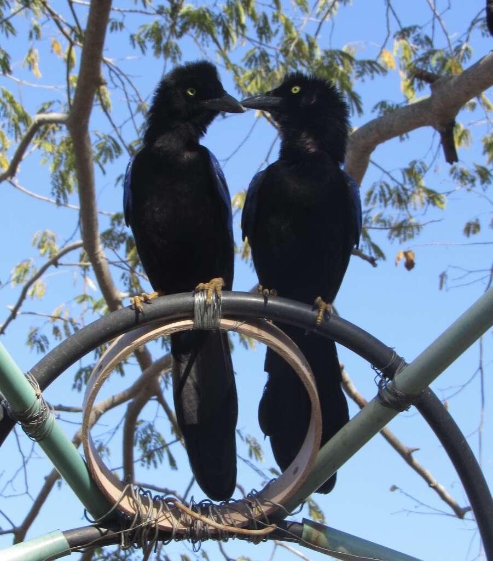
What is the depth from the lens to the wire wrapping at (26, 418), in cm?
269.9
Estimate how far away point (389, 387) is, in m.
2.920
